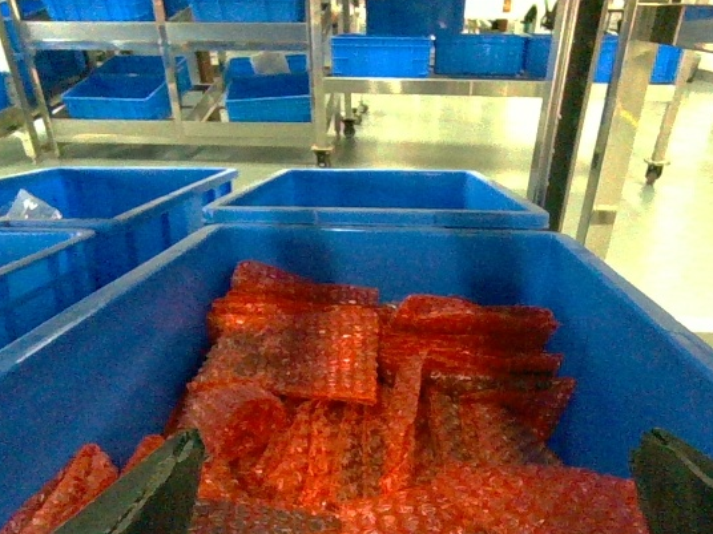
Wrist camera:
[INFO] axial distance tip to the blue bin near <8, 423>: 0.102 metres
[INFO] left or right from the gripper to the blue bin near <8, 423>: left
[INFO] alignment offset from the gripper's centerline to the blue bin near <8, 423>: left 0.168 metres and down 0.084 metres
